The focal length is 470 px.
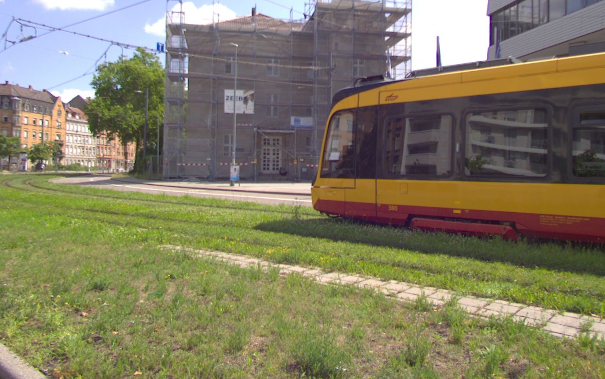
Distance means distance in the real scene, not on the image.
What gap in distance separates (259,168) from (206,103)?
7.00 metres

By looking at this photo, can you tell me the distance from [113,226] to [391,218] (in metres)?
5.92

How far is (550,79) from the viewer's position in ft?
26.1

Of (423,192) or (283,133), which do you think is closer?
(423,192)

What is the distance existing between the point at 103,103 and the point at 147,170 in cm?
1982

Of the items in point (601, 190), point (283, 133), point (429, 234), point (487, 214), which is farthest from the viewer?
point (283, 133)

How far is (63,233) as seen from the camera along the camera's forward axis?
9516mm

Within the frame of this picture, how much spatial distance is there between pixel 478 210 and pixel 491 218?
27 cm

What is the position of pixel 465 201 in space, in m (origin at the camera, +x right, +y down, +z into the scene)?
(3.07, 0.22, 8.93)

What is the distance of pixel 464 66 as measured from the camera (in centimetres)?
938

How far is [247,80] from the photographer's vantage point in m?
38.5

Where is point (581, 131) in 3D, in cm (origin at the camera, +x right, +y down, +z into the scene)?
(461, -94, 777)

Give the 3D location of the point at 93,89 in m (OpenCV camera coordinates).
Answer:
(-28.01, -13.01, 61.94)

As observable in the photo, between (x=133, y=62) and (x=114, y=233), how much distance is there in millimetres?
61596

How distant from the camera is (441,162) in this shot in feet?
30.5

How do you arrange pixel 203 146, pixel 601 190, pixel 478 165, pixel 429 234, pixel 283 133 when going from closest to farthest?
1. pixel 601 190
2. pixel 429 234
3. pixel 478 165
4. pixel 283 133
5. pixel 203 146

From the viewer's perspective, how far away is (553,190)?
7937 mm

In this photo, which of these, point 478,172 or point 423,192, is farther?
point 423,192

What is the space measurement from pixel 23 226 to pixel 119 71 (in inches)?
2222

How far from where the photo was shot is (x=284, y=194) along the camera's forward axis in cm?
2308

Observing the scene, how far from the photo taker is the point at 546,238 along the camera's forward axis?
810cm

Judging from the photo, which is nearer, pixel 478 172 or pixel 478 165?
pixel 478 172

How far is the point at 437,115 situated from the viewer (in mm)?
9313
